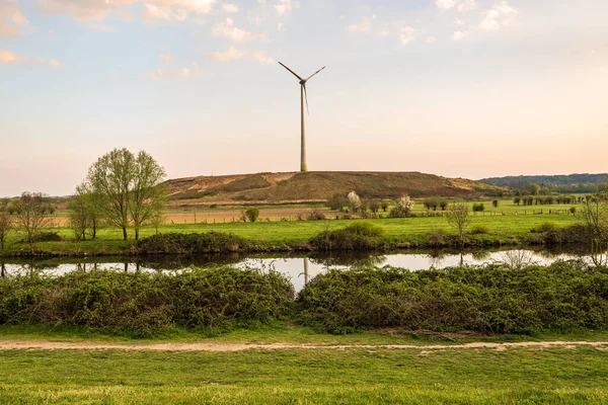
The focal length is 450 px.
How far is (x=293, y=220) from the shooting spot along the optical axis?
66750 mm

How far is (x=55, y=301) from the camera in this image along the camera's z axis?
57.6 feet

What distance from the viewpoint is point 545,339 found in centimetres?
1438

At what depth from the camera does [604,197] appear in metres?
29.9

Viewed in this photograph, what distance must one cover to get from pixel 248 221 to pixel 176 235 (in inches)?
804

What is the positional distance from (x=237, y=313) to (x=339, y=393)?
9137 mm

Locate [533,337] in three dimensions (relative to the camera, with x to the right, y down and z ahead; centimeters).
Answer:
(745, 439, 1459)

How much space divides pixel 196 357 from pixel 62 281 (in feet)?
32.4

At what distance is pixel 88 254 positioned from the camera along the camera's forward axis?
43594mm

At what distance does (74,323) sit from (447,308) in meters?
13.7

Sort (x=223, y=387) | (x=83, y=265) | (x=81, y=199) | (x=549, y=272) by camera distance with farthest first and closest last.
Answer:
1. (x=81, y=199)
2. (x=83, y=265)
3. (x=549, y=272)
4. (x=223, y=387)

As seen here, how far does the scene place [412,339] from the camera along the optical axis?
14.8 meters

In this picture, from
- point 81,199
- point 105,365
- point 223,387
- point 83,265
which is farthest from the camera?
point 81,199

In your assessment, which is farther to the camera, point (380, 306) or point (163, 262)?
point (163, 262)

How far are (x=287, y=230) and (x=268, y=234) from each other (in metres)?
3.94

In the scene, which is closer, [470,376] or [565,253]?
[470,376]

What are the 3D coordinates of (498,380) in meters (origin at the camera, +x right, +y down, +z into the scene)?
(4.63, 4.24, 10.71)

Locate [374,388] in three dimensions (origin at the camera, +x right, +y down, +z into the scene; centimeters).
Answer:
(145, 382, 923)

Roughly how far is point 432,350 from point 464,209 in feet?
114

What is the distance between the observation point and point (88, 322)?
16359 mm

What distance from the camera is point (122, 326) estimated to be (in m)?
16.3

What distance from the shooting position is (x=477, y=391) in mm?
9062

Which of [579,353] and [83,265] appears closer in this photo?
[579,353]
